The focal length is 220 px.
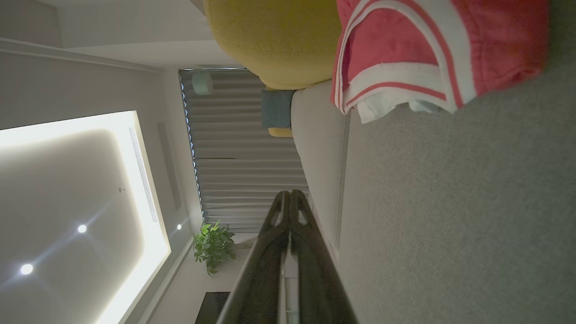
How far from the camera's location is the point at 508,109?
0.378 ft

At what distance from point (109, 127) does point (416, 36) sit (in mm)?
3213

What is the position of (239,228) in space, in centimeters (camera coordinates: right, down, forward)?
(-98.6, 96.6, 444.4)

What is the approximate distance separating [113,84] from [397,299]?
3276mm

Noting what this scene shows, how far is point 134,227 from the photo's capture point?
2.961 metres

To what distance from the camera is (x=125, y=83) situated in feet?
8.652

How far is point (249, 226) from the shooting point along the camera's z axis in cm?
443.0

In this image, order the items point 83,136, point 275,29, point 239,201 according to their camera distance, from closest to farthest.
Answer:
point 275,29, point 83,136, point 239,201

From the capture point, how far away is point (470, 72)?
0.108 m

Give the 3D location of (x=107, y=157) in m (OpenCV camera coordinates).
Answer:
(-2.064, -0.256, 2.484)

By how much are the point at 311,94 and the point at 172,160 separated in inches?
134.53

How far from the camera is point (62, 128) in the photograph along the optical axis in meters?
1.934

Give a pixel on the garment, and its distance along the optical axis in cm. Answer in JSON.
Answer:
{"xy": [431, 49], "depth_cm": 12.6}

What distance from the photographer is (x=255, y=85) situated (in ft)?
11.382

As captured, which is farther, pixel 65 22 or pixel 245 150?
pixel 245 150

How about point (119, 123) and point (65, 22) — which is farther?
point (119, 123)

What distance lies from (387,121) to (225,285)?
3544mm

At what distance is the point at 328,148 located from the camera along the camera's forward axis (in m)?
0.676
